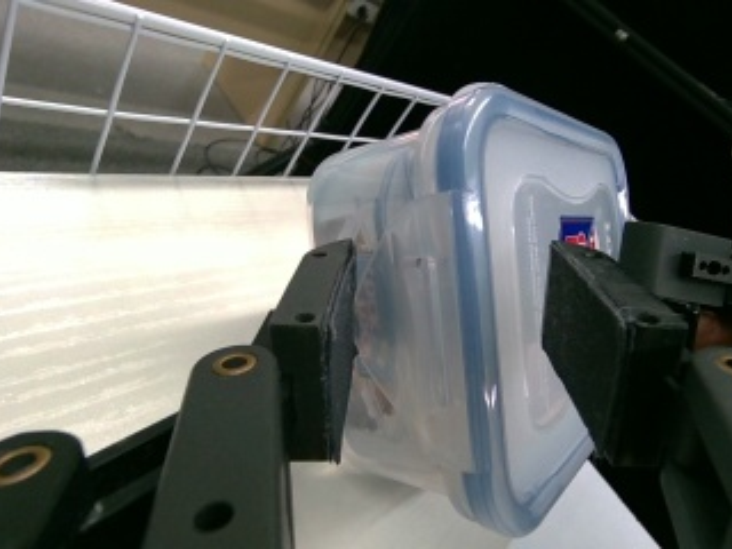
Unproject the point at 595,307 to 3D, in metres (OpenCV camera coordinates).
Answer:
(0.038, 0.005, 0.079)

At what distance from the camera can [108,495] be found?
6.7 cm

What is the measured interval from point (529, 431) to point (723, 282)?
9.4 cm

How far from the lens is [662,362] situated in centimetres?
6.8

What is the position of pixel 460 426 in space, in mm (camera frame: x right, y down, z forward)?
(19, 31, 99)

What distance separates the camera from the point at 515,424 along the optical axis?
4.43 inches

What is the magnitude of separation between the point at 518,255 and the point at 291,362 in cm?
5.4

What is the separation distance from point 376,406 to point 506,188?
0.197ft

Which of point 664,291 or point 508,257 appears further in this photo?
point 664,291

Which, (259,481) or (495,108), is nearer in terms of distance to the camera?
(259,481)

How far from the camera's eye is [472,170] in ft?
0.296

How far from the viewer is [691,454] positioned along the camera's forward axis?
6.3cm

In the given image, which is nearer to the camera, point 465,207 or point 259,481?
point 259,481

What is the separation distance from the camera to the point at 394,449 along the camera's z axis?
117mm

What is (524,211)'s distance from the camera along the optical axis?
108mm

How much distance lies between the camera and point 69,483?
0.057 meters

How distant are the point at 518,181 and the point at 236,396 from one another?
0.072m
